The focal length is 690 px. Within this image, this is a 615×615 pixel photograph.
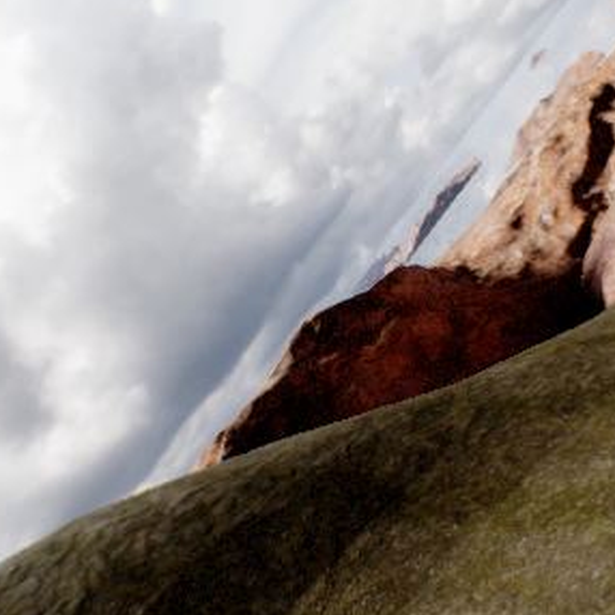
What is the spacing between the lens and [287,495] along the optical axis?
13665 mm

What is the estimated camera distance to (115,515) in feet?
53.9

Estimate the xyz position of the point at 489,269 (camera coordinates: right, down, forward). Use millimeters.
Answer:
(11471, -2400, 42227)

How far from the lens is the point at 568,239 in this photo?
3634 centimetres

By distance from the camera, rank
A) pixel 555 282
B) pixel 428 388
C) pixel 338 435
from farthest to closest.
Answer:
pixel 555 282 → pixel 428 388 → pixel 338 435

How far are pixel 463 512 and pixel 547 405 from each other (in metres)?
3.25

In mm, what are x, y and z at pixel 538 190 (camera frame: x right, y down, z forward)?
(15934, -8063, 45904)

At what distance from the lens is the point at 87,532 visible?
16165 millimetres

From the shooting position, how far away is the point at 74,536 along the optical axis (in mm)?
16340

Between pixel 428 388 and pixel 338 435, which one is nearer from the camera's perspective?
pixel 338 435

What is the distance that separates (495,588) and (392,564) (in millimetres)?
2244

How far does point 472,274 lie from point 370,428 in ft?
98.2

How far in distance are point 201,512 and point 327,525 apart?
10.8 ft

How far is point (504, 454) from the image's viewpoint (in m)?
11.9

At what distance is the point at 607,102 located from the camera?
46.9 m

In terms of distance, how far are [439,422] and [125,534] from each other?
7.04 meters

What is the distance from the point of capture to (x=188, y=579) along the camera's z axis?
12554 mm

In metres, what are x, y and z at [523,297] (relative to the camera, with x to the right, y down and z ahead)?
(10.38, -0.50, 32.13)

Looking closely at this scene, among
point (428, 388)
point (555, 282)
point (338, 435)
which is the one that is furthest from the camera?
point (555, 282)

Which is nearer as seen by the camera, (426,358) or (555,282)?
(426,358)

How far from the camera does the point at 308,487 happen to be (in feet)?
45.0

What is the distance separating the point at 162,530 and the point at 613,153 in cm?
3663
